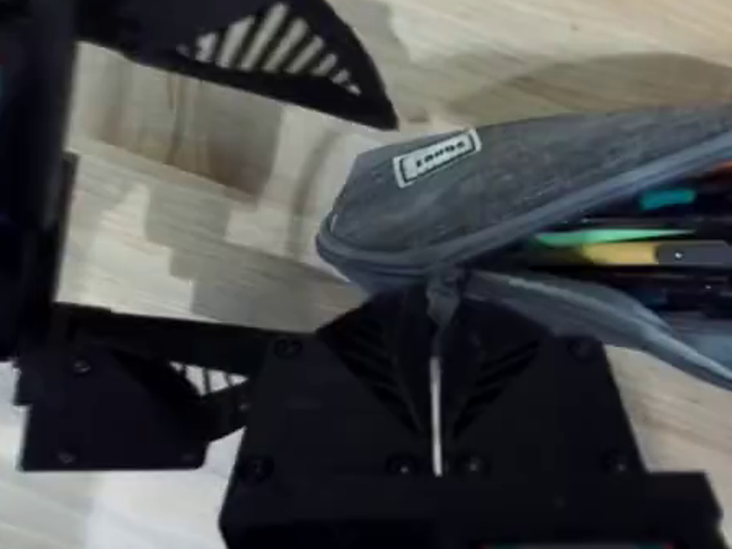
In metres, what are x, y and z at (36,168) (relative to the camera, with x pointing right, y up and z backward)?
(-0.078, 0.025, -0.151)

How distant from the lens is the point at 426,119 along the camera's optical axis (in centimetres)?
28.1

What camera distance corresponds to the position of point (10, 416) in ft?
1.152

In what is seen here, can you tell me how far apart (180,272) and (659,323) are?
22.9 centimetres

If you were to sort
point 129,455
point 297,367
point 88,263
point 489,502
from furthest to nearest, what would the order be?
point 88,263, point 129,455, point 297,367, point 489,502

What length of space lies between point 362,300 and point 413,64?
0.118 m

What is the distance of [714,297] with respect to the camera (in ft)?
0.785

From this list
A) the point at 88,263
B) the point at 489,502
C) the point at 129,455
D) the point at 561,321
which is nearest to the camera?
the point at 489,502

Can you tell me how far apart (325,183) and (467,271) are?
0.347 ft

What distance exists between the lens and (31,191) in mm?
152

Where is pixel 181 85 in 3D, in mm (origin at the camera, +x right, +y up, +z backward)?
(-88, 91, -295)

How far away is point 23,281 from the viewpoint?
160mm

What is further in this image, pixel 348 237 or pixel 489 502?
pixel 348 237

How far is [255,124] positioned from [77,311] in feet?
0.464

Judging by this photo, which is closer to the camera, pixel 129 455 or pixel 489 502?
pixel 489 502

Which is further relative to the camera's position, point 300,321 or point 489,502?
point 300,321

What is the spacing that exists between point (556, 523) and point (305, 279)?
0.744 feet

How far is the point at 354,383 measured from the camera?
0.423 ft

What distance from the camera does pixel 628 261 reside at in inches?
9.73

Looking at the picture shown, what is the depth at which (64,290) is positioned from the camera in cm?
32.8

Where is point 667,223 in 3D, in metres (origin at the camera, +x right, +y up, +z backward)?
(0.126, 0.021, -0.238)

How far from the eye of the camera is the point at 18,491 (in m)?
0.361

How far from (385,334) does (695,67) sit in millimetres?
211
